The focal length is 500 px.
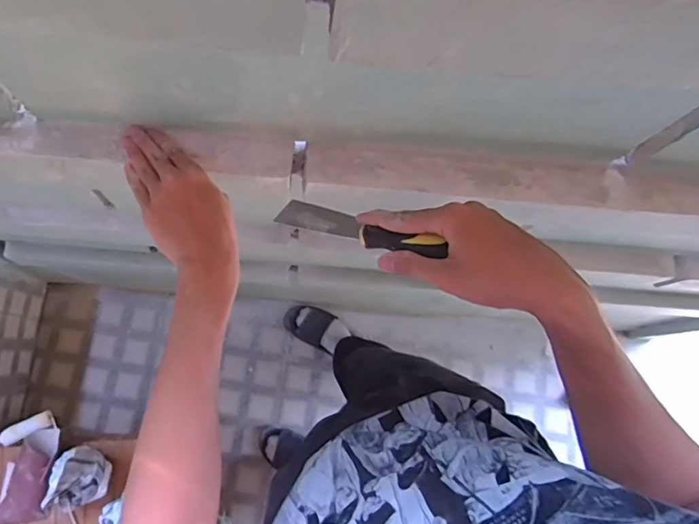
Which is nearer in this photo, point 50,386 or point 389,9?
point 389,9

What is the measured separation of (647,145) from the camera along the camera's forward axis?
53.7cm

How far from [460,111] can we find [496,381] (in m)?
1.300

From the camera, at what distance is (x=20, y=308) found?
134.4 centimetres

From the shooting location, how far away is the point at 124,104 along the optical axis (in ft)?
1.500

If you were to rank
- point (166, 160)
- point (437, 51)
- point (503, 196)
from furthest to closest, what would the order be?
point (503, 196) > point (166, 160) > point (437, 51)

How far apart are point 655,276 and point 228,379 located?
44.49 inches

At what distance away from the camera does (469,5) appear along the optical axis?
26.3 cm

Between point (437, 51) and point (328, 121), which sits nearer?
point (437, 51)

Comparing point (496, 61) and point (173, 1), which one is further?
point (496, 61)

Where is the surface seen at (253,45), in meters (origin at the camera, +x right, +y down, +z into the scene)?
(-0.061, -0.137, 0.303)

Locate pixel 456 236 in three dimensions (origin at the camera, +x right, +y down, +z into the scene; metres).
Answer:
(0.079, -0.020, 0.386)

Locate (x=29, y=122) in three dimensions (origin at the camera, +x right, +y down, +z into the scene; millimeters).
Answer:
(-336, -147, 486)

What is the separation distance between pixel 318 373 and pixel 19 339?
887mm

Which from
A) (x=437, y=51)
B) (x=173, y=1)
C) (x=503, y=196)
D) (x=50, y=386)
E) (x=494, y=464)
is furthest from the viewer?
(x=50, y=386)

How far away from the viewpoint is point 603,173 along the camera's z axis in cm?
55.9

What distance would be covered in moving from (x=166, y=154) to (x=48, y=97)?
124mm

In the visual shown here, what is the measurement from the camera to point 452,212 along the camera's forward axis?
0.391 metres

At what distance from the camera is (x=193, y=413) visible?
15.90 inches

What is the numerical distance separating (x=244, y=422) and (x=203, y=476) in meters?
1.173

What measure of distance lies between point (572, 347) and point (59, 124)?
513mm

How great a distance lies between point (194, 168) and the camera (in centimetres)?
45.7

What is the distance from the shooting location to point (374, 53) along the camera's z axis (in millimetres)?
302
